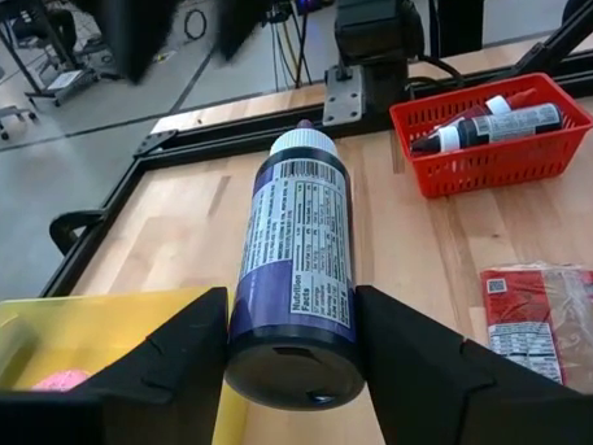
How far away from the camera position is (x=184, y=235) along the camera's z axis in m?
0.48

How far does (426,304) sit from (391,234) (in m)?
0.09

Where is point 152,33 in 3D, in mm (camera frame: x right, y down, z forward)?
(-60, -79, 169)

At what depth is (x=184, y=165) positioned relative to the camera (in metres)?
0.61

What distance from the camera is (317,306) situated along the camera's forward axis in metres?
0.10

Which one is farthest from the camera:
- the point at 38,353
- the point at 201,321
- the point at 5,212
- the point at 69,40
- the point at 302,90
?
the point at 69,40

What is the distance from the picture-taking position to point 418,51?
19.70 inches

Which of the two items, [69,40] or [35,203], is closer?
[35,203]

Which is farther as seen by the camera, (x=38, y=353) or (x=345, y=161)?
(x=345, y=161)

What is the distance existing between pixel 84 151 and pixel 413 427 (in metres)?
3.50

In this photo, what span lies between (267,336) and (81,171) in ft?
10.38

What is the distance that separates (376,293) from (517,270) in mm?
277

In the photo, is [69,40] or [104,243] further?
[69,40]

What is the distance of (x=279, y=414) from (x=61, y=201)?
2.75 metres

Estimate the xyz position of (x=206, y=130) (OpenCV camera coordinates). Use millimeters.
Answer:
(-141, -144, 649)

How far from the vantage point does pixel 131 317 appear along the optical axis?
13.63 inches

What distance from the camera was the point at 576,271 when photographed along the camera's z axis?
1.057 ft

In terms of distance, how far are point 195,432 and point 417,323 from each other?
0.05 m

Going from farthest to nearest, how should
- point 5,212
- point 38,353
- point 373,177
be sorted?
point 5,212 → point 373,177 → point 38,353

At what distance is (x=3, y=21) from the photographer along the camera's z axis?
3.97m

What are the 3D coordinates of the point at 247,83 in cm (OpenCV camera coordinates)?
(-39.4, -109.1, 329.1)

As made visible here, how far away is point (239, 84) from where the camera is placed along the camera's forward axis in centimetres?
331.1

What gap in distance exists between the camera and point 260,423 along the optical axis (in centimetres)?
29.7
